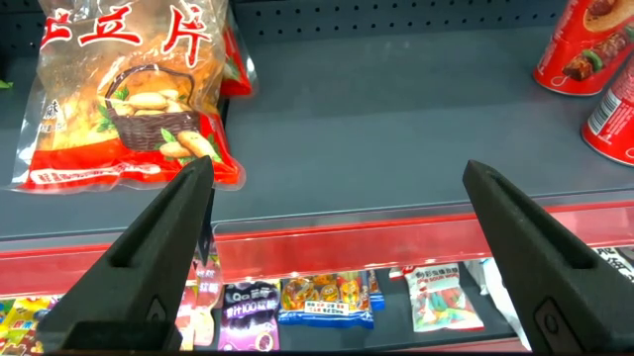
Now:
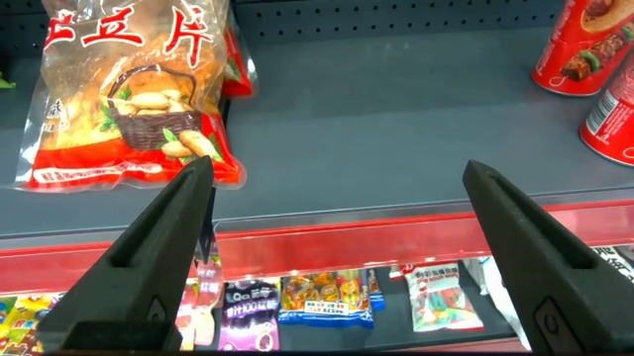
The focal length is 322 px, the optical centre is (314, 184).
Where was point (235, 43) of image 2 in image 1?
[234, 42]
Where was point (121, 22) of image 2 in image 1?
[118, 21]
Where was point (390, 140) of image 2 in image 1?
[391, 141]
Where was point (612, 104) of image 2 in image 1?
[615, 104]
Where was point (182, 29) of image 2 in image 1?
[180, 28]
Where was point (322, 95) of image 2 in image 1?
[322, 95]
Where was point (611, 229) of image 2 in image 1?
[612, 230]
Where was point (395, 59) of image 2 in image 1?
[396, 59]
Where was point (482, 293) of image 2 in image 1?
[483, 293]
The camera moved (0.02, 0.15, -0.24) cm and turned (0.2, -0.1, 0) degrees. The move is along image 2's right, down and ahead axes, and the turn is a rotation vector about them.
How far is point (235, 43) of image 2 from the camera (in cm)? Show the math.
In image 1: (234, 42)
Lens distortion: small
Corrected for the turn = (234, 42) rotated by (-0.2, 0.1, 0) degrees = (235, 43)
Disparity in x = 235 - 235 = 0 px, too small to triangulate
Depth ≈ 32.9 cm
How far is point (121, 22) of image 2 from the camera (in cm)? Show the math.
In image 1: (118, 21)
Lens distortion: small
Corrected for the turn = (118, 21) rotated by (-0.2, 0.1, 0) degrees = (119, 23)
Disparity in x = 119 - 121 = -2 px, too small to triangulate
Depth ≈ 24.1 cm
